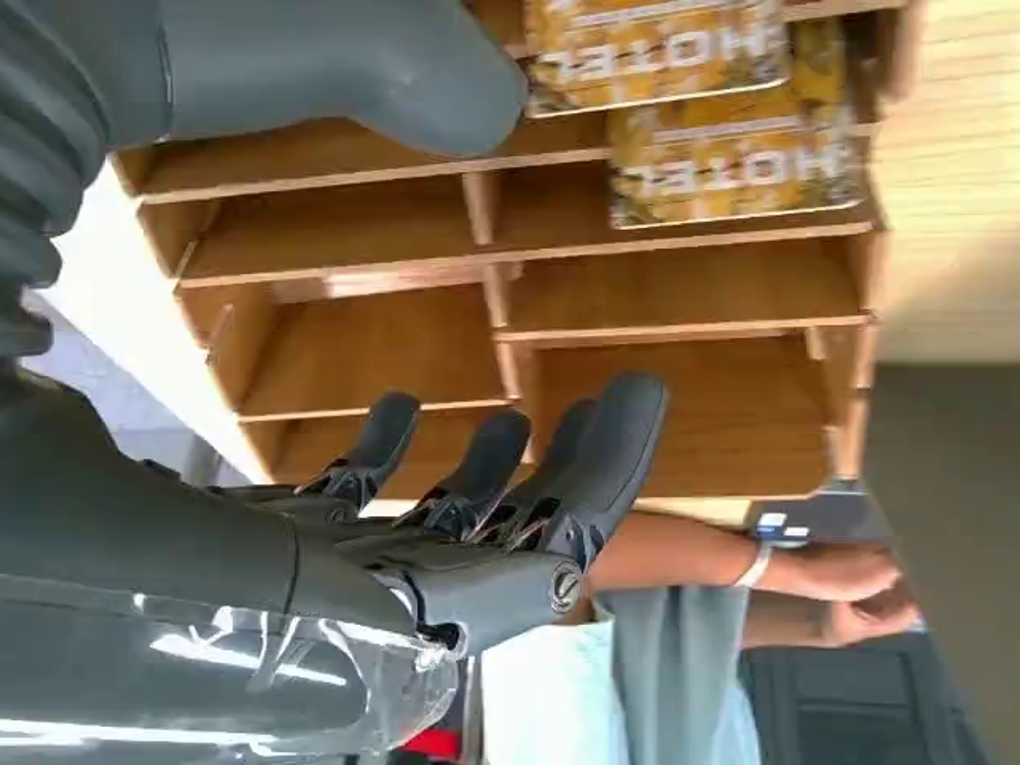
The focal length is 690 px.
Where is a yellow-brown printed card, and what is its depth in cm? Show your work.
Location: (628, 51)
Opposite edges: (534, 58), (788, 58)
Apparent size = 788 − 534 = 254 px
Physical size ≈ 5.3 cm
Depth = focal length × physical size / apparent size = 690 × 5.3 / 254 = 14.4 cm
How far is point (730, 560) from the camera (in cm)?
58.4
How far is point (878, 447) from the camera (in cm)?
31.6
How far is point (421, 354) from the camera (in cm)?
24.0
